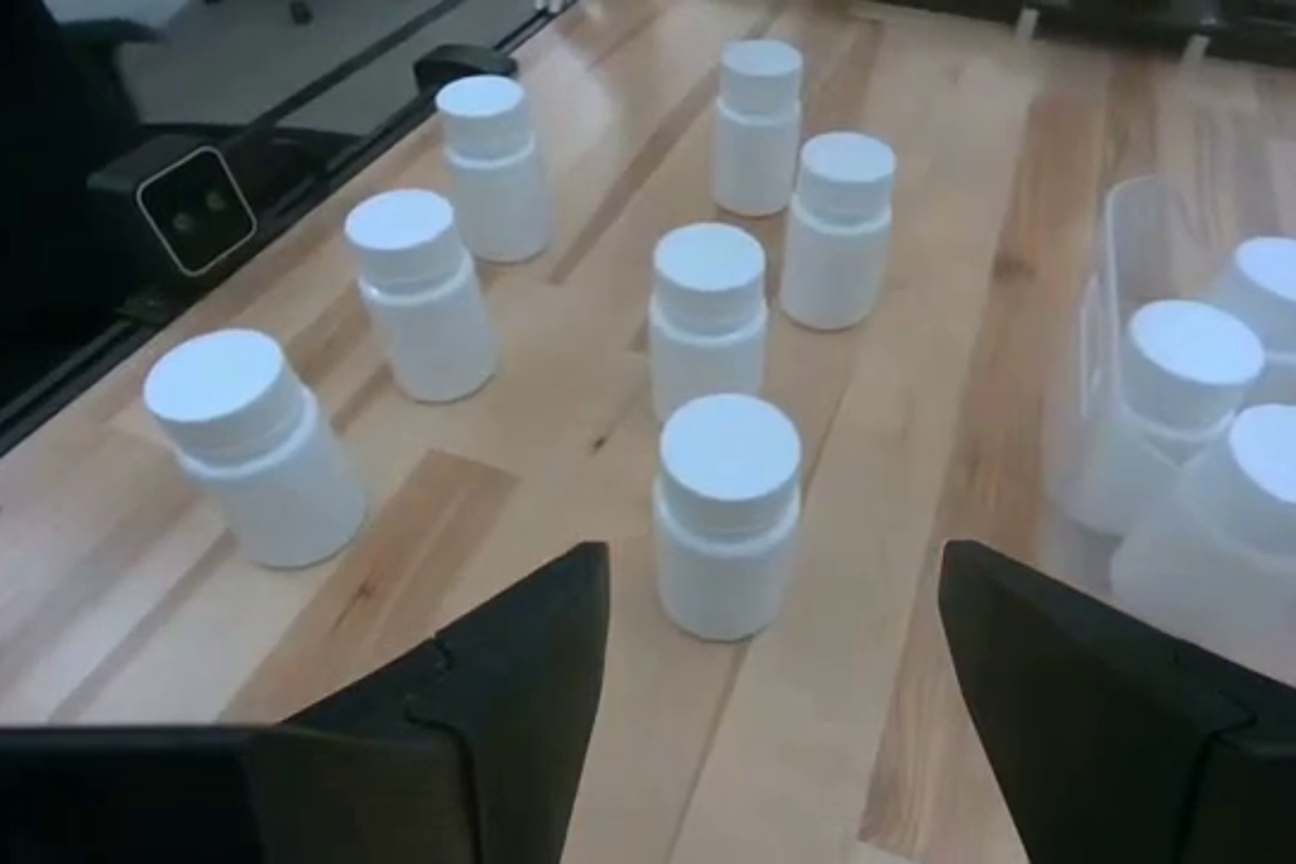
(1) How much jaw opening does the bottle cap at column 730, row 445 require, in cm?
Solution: 3.4
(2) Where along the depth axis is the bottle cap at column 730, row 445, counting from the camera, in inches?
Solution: 7.7
